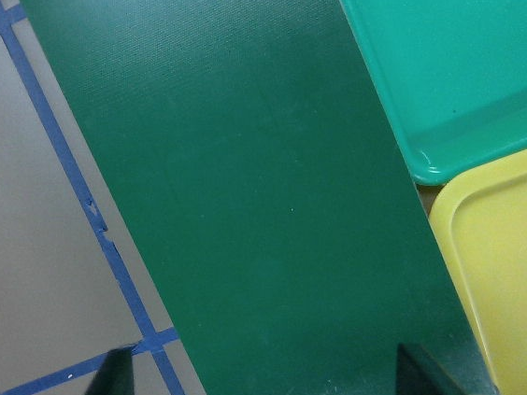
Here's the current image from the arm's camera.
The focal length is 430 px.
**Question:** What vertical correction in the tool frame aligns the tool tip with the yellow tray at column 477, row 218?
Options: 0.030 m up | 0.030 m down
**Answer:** 0.030 m up

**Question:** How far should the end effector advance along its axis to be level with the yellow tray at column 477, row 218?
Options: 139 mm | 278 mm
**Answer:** 139 mm

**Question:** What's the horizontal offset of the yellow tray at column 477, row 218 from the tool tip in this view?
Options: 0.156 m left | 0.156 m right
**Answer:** 0.156 m right

